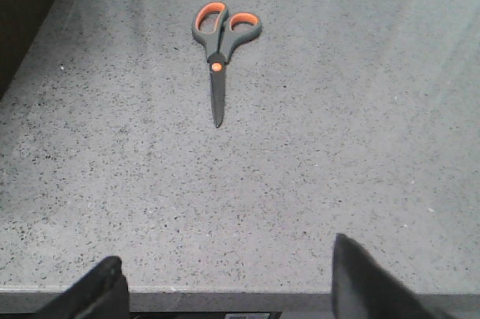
To center on the scissors at (219, 42), the arm must translate left.
Moving straight along its axis, the tool tip reaches the level of the scissors at (219, 42) after 353 millimetres.
